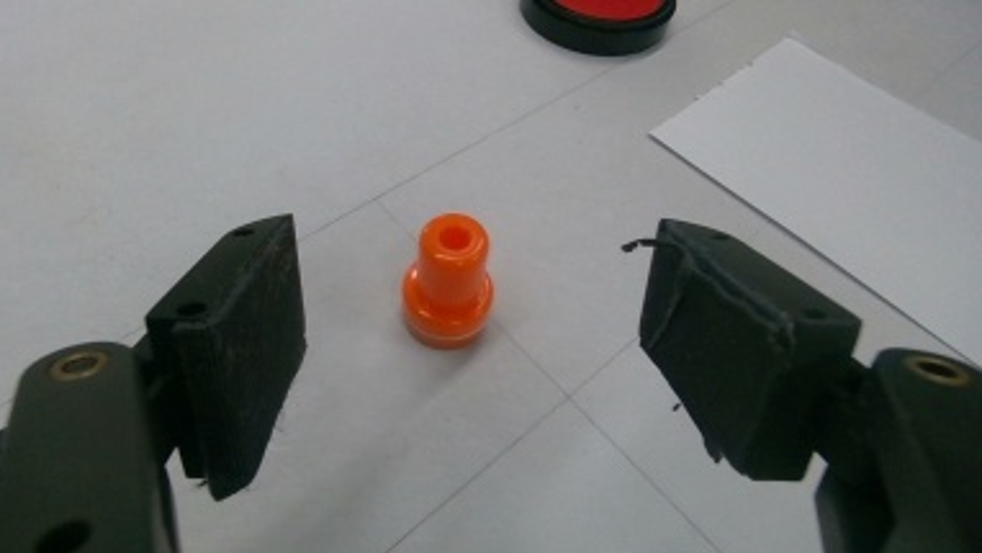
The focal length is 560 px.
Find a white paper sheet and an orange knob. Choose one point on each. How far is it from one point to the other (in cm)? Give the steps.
White paper sheet: at (852, 168), depth ≈ 20.9 cm
Orange knob: at (446, 281), depth ≈ 14.1 cm
Gap across the image ≈ 16.2 cm
Depth gap = 20.9 - 14.1 = 6.8 cm
Distance = sqrt(gap across the image^2 + depth gap^2) = sqrt(16.2^2 + 6.8^2) = 17.6 cm
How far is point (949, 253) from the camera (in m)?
0.189
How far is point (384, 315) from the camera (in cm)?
16.2
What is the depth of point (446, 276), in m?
0.140
